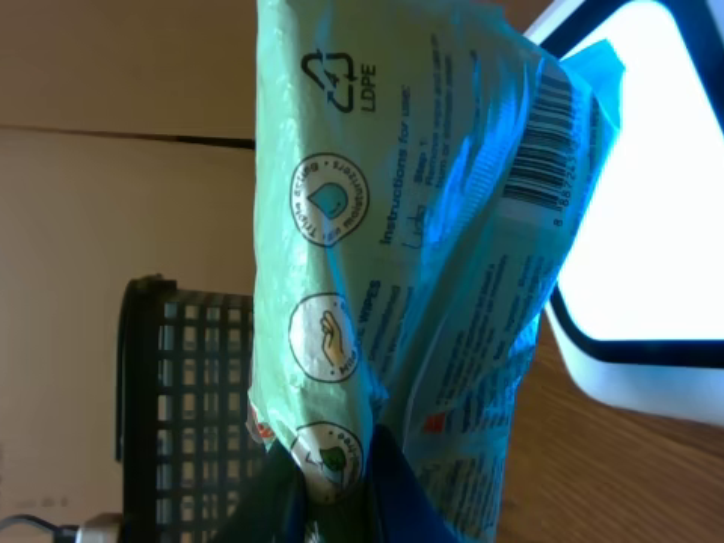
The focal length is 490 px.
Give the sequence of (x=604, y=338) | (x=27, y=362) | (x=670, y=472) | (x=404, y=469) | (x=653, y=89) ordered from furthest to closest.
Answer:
(x=27, y=362), (x=670, y=472), (x=604, y=338), (x=653, y=89), (x=404, y=469)

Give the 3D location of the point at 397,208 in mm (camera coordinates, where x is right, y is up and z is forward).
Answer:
(6, 11, 84)

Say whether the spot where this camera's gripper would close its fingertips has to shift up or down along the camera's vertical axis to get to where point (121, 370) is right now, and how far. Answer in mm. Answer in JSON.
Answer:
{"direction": "down", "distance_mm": 66}

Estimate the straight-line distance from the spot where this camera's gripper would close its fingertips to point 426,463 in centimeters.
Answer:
1.9

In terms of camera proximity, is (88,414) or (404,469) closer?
(404,469)

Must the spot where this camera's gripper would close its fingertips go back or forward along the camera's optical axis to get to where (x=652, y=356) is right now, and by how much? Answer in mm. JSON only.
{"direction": "forward", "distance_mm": 28}

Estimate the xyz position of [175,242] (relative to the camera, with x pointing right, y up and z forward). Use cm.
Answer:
(-34.0, 5.4, 88.0)

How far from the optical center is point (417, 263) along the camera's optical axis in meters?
0.087

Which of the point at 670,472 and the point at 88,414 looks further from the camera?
the point at 88,414

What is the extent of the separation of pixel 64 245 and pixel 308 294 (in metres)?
0.908

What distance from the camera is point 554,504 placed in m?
0.254

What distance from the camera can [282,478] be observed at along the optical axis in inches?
2.72

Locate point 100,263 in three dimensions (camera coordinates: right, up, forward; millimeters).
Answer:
(-462, 15, 845)

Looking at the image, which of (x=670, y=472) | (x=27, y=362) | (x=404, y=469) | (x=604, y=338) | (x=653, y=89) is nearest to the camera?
(x=404, y=469)

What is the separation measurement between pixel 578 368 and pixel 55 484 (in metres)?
0.952

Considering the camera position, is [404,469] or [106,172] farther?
[106,172]

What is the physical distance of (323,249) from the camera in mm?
78

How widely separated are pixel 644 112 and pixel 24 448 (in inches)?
39.24

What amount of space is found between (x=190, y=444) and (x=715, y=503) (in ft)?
1.566

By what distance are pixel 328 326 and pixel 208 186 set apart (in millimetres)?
877

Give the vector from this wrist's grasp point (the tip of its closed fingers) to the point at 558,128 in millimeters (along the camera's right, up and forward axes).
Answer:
(45, 64, 8)

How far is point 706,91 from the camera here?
96 millimetres

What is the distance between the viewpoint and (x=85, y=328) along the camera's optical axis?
0.835 m

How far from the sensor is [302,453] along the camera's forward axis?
0.245ft

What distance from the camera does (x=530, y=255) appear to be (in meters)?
0.106

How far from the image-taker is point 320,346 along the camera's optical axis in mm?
77
